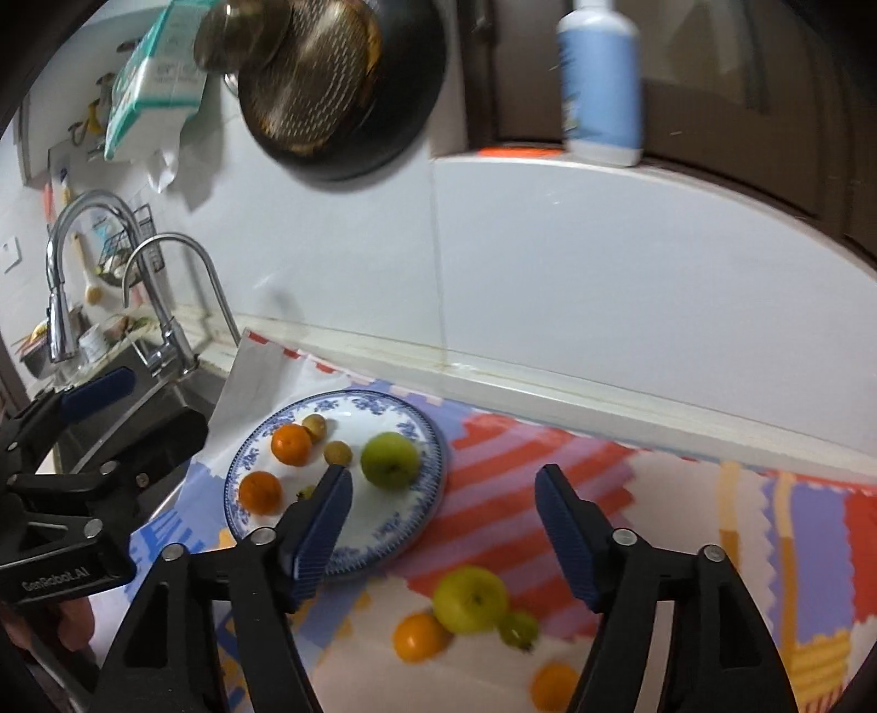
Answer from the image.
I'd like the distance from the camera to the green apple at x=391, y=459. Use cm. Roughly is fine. 26 centimeters.
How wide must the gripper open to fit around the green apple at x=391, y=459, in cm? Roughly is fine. Roughly 5 centimeters.
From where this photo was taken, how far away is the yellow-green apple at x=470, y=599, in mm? Roughly 169 millimeters from the viewpoint.
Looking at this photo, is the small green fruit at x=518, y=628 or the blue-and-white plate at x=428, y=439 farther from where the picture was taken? The blue-and-white plate lies farther out.
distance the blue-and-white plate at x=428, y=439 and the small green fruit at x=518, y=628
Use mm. Just about 191 millimeters.
